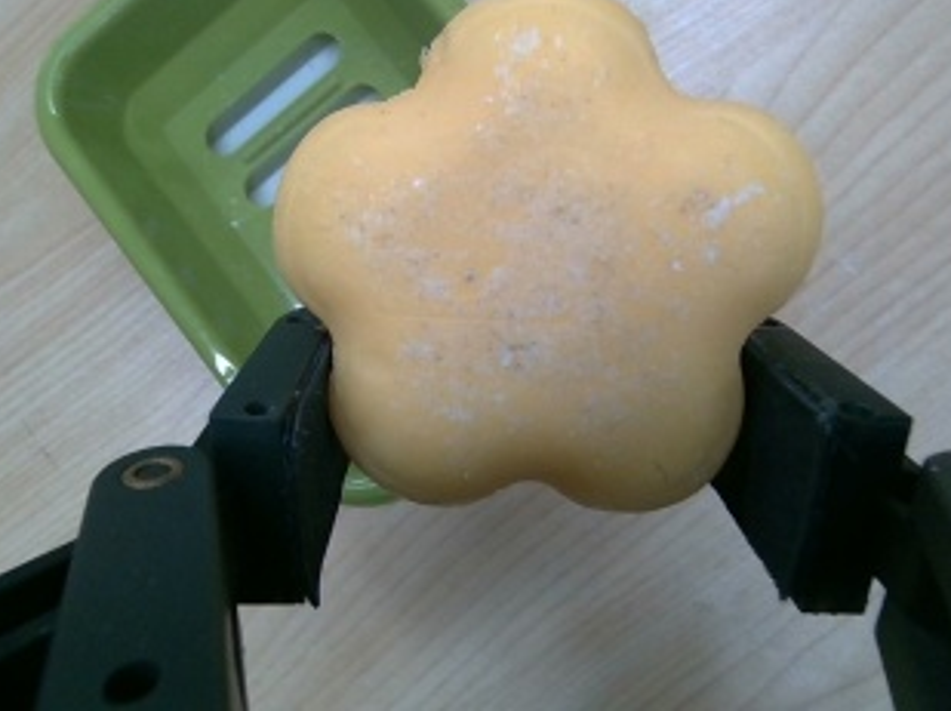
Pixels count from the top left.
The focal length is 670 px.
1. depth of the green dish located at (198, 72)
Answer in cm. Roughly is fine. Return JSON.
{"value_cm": 16}
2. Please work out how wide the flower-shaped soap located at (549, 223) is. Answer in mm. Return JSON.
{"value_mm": 61}
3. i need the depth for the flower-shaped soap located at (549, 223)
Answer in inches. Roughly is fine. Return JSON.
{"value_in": 3}
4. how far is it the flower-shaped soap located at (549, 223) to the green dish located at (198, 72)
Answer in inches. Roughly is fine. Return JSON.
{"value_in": 5}
